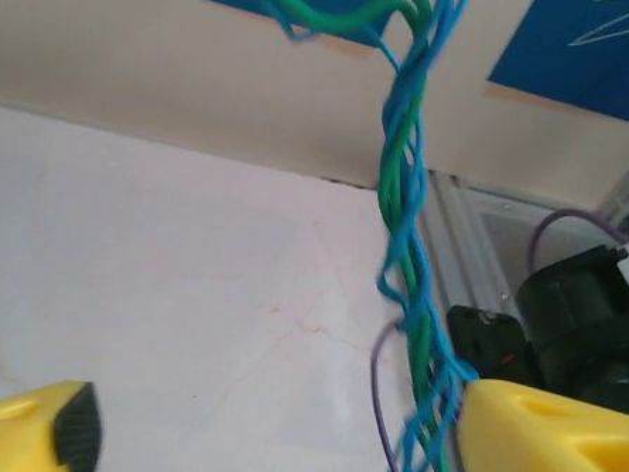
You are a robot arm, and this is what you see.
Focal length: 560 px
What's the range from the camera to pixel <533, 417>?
about 0.081 metres
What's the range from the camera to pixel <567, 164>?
about 0.670 metres
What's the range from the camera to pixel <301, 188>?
about 0.558 metres
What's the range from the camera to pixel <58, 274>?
about 0.392 metres
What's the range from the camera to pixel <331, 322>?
about 0.450 metres
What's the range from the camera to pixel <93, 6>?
about 0.509 metres
